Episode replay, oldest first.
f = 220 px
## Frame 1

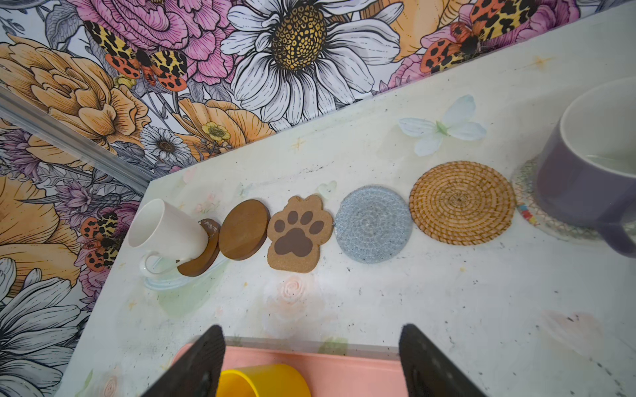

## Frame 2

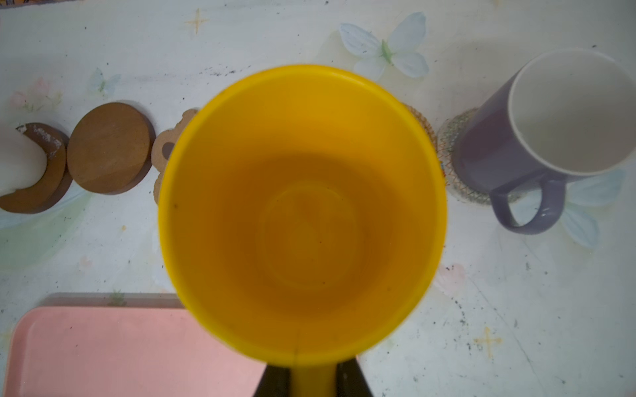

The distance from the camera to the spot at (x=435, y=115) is 10.0 in.
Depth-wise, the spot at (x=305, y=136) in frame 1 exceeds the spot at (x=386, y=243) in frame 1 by 6.8 in.
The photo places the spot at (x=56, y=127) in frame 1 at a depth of 21.5 in.
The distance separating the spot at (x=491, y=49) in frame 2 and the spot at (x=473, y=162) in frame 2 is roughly 6.2 in.
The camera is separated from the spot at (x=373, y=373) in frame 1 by 9.2 in.
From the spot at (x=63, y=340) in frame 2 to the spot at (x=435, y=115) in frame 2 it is 19.2 in.
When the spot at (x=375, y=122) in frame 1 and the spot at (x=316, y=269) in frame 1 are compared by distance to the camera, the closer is the spot at (x=316, y=269) in frame 1.
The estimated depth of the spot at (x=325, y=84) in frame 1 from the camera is 17.0 in.
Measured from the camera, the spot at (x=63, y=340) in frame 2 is 10.0 in away.
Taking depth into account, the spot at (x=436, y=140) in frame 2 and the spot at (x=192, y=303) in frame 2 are 10.6 in apart.
